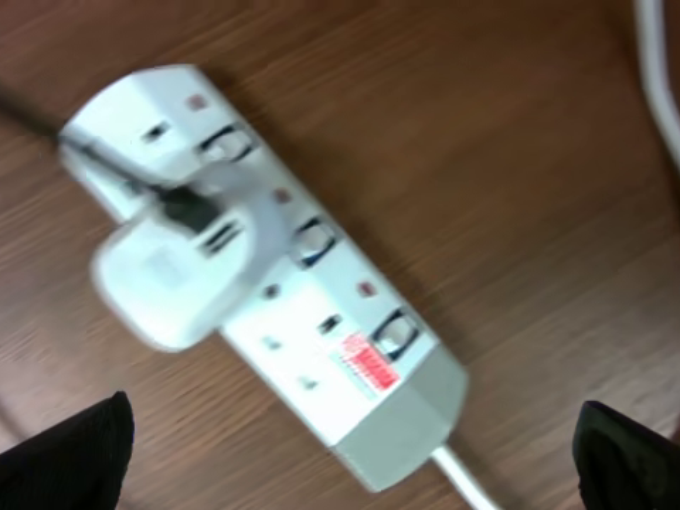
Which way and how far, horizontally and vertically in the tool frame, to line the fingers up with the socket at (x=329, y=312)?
left: 0.4in; down: 1.3in

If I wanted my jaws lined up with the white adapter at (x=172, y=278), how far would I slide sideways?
left: 2.5in

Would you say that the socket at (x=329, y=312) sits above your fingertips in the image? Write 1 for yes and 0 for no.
1

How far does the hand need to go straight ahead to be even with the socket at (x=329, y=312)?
3.7in

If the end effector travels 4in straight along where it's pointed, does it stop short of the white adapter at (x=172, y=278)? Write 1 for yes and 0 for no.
0

